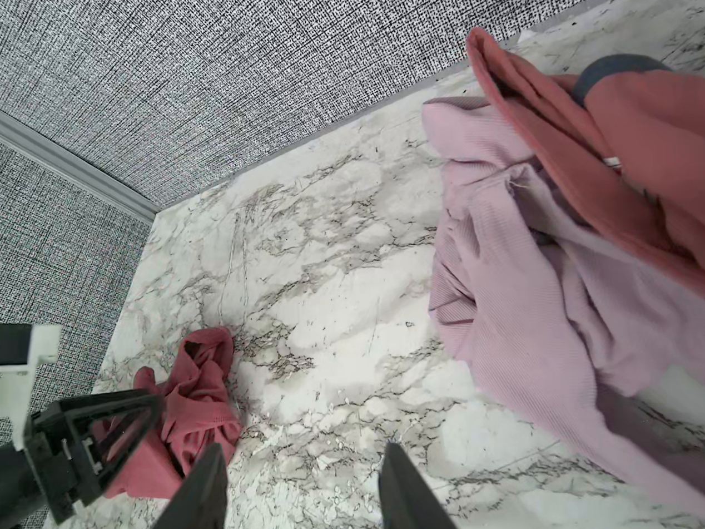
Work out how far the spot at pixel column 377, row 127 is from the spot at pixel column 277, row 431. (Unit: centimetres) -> 36.1 centimetres
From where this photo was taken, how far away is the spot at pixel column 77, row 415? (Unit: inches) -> 10.9 inches
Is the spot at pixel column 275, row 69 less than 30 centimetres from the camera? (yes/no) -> No
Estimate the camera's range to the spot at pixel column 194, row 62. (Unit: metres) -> 0.512 metres
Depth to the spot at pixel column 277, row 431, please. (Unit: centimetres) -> 38.9 centimetres
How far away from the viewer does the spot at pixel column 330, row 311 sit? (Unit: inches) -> 16.2 inches
